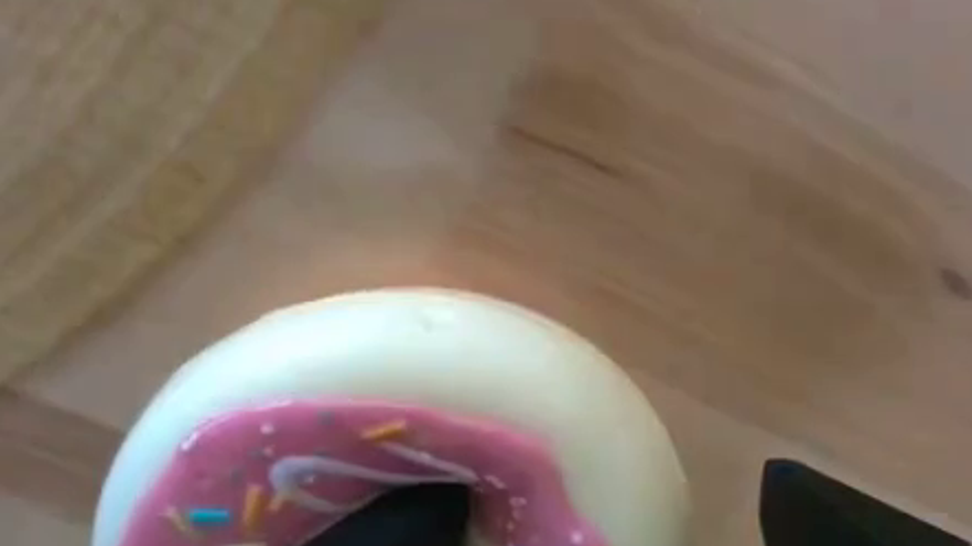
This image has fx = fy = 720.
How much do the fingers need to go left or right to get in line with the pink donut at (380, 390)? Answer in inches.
left by 1.3 inches
